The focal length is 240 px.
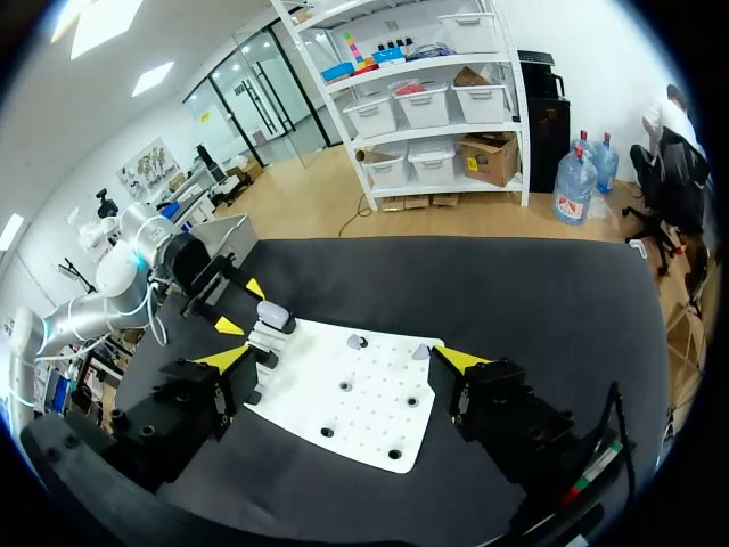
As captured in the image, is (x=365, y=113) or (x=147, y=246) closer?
(x=147, y=246)

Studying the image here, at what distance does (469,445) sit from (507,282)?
0.684 ft

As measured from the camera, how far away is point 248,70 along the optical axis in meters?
2.599

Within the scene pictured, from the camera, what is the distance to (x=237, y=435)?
255mm

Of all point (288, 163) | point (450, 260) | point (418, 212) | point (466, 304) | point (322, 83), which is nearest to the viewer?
point (466, 304)

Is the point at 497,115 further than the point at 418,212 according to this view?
No

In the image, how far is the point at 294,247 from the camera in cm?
50.9

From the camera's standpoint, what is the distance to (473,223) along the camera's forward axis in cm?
137.1

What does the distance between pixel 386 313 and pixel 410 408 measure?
0.441 feet

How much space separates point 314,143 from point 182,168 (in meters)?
2.540

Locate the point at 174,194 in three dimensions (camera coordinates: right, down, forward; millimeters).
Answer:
(-2914, -1186, 3095)

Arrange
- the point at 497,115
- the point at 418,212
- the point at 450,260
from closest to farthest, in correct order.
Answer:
the point at 450,260 < the point at 497,115 < the point at 418,212

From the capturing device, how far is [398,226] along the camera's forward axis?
63.63 inches

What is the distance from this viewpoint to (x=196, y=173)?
329.7 centimetres

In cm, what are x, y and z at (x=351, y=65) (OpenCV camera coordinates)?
(0.6, -127.3, 114.0)

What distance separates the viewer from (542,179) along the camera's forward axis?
1.191 metres

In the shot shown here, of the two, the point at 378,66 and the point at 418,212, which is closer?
the point at 378,66

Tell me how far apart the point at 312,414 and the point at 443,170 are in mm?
1511

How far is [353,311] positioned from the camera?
0.341m

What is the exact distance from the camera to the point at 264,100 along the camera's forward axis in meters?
3.018

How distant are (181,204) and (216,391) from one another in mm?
2128

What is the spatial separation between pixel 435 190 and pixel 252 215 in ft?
6.914

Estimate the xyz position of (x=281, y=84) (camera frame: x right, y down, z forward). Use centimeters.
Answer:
(-100.2, -264.4, 268.7)
